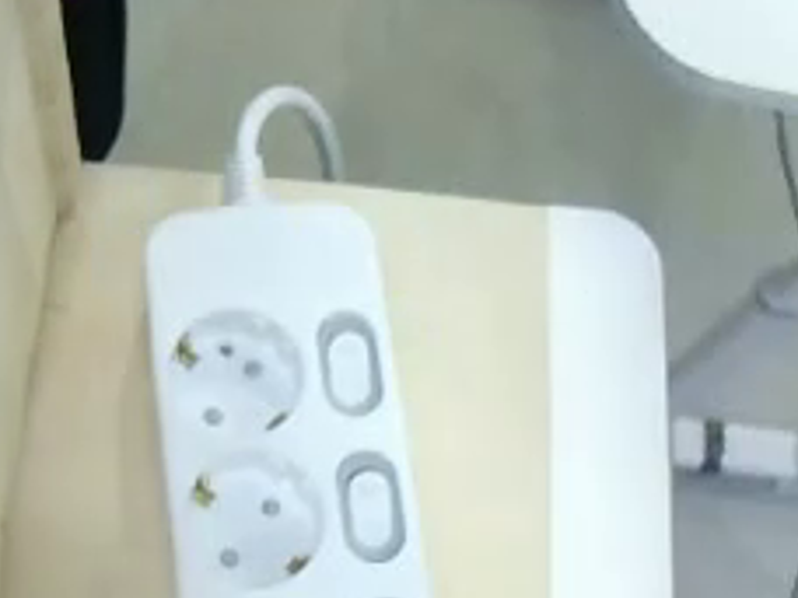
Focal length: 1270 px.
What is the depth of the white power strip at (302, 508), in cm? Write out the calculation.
Physical size ≈ 6.7 cm
Edge pixels: (172, 523), (416, 496)
Size in pixels = √((416 − 172)² + (523 − 496)²) = 245 px
Distance = focal length × physical size ÷ size in pixels = 1270 × 6.7 ÷ 245 = 34.7 cm
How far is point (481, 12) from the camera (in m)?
1.631
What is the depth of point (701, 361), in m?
1.139
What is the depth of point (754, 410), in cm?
147.0
